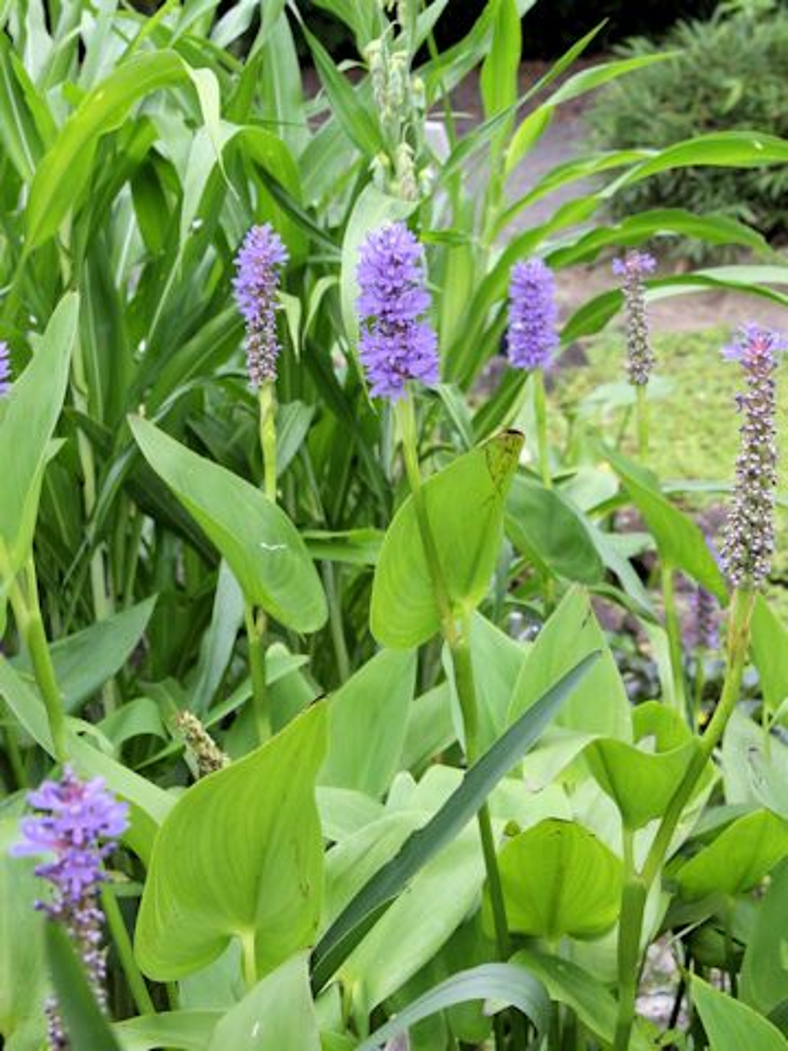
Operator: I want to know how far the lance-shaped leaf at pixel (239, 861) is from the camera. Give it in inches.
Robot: approx. 42.6 in
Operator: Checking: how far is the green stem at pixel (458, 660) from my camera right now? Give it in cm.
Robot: approx. 118.2 cm
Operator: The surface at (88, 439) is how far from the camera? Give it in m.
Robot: approx. 1.575 m
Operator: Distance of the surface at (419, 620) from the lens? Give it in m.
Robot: approx. 1.206 m
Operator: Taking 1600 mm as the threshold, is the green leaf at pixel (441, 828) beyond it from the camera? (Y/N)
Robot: N
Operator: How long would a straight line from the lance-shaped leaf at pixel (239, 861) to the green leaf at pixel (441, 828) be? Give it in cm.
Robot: approx. 9.5 cm
